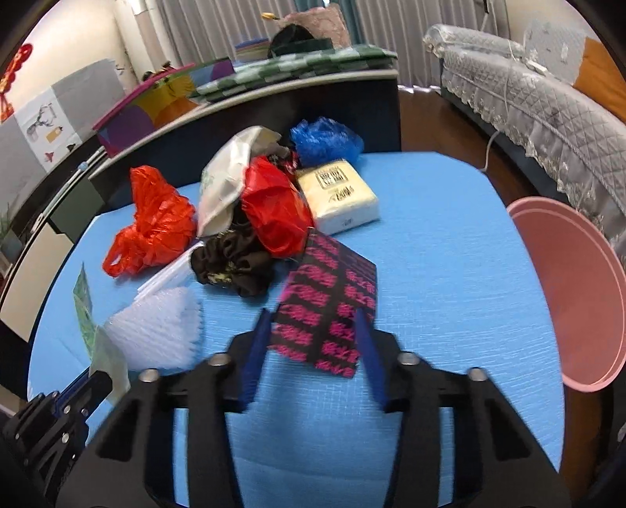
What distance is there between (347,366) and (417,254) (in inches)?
3.68

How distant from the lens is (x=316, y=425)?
10.7cm

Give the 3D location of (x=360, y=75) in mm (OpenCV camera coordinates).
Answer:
(49, -183, 189)

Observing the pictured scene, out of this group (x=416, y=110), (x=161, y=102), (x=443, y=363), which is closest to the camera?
(x=443, y=363)

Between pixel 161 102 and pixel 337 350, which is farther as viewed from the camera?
pixel 161 102

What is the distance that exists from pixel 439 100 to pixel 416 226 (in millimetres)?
1729

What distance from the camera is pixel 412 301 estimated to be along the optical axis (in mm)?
141

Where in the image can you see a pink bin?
(575, 297)

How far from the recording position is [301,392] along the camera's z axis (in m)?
0.12

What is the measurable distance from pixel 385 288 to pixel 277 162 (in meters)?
0.17

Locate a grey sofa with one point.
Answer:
[528,86]

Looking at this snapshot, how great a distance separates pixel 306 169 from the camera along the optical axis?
0.710ft

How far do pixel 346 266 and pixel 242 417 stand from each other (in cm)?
11.3

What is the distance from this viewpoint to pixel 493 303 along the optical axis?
0.12 m

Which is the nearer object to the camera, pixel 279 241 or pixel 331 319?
pixel 331 319

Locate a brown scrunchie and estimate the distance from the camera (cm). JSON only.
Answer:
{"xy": [235, 266], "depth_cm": 16.0}

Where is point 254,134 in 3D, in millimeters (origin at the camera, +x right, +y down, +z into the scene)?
(-52, -109, 189)

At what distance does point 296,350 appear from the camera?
0.372 ft

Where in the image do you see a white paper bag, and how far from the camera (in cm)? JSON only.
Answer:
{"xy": [227, 176], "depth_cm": 17.4}

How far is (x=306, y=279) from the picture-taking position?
0.13 metres

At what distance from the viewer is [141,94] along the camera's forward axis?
0.23 m

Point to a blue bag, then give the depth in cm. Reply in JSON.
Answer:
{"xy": [325, 141], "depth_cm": 20.3}

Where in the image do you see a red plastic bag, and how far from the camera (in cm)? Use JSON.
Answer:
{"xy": [153, 223], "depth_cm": 19.3}
